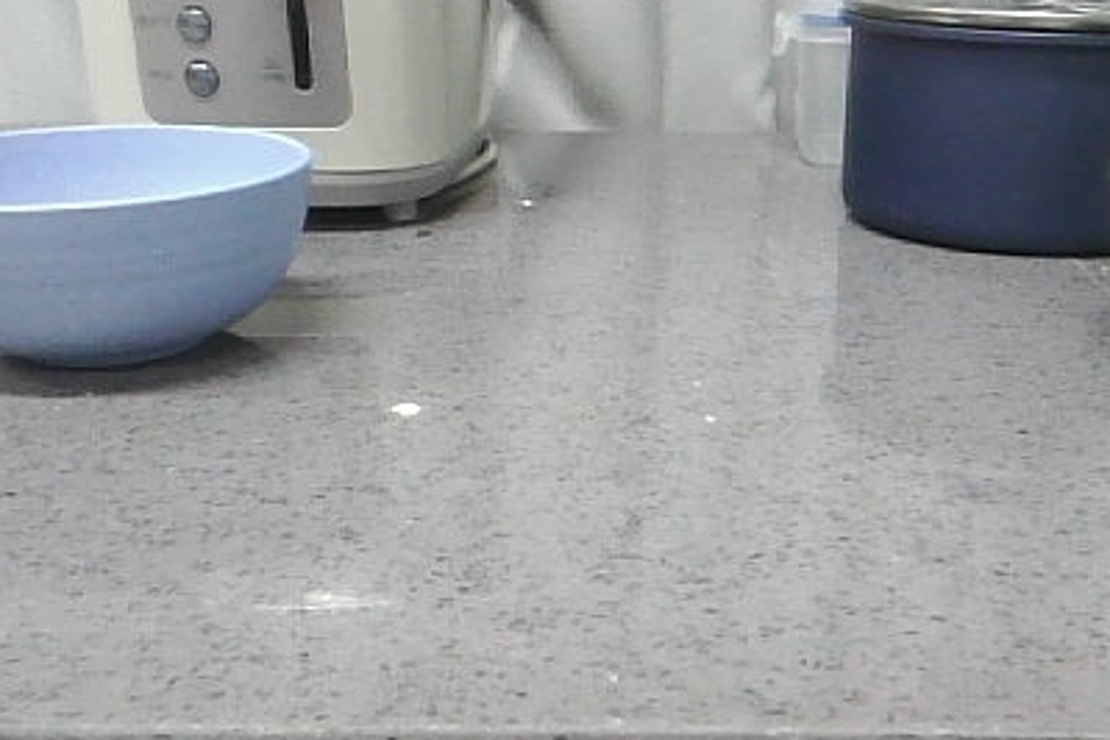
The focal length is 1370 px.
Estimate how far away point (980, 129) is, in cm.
53.1
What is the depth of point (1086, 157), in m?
0.528
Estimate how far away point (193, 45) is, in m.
0.549
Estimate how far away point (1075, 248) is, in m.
0.541
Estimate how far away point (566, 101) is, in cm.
88.7
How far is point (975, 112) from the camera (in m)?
0.530
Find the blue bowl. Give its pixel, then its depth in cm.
(70, 246), 37.1 cm
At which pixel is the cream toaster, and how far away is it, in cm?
(329, 4), 54.3 cm
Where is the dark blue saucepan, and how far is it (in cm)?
(969, 140), 53.3 cm
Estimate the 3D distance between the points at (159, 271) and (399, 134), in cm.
20.8
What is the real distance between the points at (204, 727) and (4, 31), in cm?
72.1
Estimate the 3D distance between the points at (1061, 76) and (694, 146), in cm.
34.8
